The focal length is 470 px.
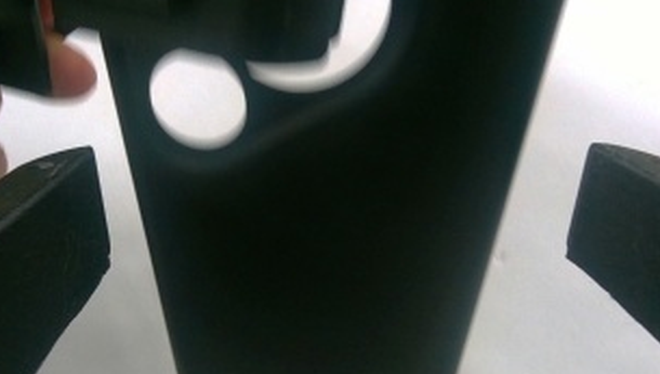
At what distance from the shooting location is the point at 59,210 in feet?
0.266

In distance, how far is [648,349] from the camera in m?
0.172

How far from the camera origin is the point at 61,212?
3.23 inches

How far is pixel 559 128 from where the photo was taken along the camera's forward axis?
0.761 ft

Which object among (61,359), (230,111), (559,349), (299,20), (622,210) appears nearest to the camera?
(299,20)

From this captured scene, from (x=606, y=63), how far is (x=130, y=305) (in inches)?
10.73

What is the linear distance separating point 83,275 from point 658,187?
0.107 meters

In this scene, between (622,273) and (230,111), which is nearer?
(622,273)

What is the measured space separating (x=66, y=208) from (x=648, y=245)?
106 millimetres

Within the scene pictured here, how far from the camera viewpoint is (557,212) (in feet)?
0.681

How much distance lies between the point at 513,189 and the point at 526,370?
80 millimetres

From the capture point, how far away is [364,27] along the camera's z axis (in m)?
0.314

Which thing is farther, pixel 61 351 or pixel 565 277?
pixel 61 351

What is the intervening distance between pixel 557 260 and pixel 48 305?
0.600ft

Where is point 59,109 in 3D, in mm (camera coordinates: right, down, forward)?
(-208, -60, 348)

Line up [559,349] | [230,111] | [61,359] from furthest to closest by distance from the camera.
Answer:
1. [230,111]
2. [61,359]
3. [559,349]

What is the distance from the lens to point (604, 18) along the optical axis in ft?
0.874

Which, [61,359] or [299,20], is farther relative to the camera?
[61,359]

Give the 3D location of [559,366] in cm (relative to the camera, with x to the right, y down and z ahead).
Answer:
(8.2, 6.4, 17.4)

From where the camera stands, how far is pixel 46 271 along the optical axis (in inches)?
3.08

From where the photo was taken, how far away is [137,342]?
21.9cm

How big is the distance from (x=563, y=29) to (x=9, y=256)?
11.30 inches

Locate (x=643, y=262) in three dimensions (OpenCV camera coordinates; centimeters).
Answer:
(5.8, 1.4, 9.0)
